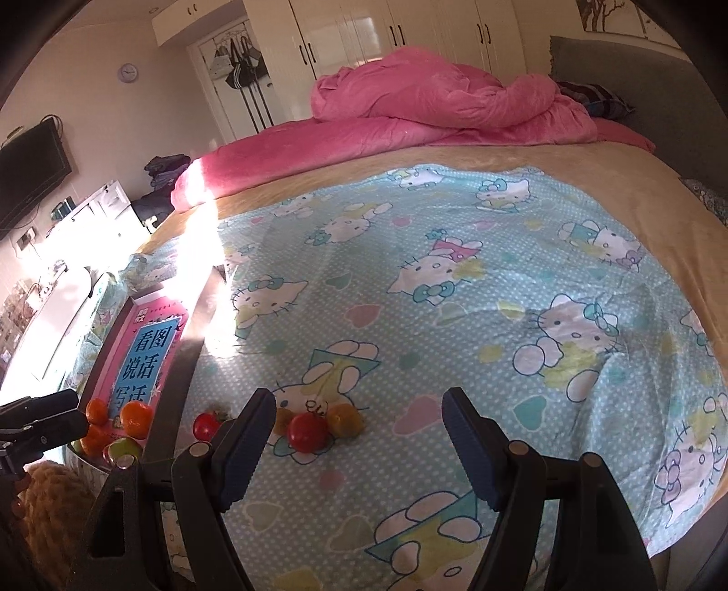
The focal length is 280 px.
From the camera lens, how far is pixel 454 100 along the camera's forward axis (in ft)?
1.356

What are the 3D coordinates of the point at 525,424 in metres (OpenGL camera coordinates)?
(0.111, -0.072, -0.156)

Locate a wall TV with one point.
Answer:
[27,177]

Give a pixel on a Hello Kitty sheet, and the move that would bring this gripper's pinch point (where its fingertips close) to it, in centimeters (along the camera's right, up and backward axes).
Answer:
[455,296], offset (8.8, 5.7, -12.5)

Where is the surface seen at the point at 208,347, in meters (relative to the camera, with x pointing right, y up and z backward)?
(-0.179, -0.034, -0.292)

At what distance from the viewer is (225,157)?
74.1 centimetres

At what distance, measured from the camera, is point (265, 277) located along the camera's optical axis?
35.8cm

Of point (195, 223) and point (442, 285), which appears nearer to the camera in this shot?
point (442, 285)

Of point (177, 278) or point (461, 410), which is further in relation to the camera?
point (177, 278)

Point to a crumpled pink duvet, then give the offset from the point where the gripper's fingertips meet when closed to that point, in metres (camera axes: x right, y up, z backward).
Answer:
[432, 109], offset (0.155, 0.491, -0.339)

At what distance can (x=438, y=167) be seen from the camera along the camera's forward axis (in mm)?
410

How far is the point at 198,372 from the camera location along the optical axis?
0.270m

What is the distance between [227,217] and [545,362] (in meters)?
0.626

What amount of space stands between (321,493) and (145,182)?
251.6 centimetres

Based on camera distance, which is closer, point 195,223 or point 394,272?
point 394,272

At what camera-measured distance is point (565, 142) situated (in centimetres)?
53.2

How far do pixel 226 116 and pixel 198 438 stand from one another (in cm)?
362.9

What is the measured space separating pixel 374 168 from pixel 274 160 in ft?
1.056

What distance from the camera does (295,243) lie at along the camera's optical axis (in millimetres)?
401

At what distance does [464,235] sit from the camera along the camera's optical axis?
31.5cm

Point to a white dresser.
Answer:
(68, 254)
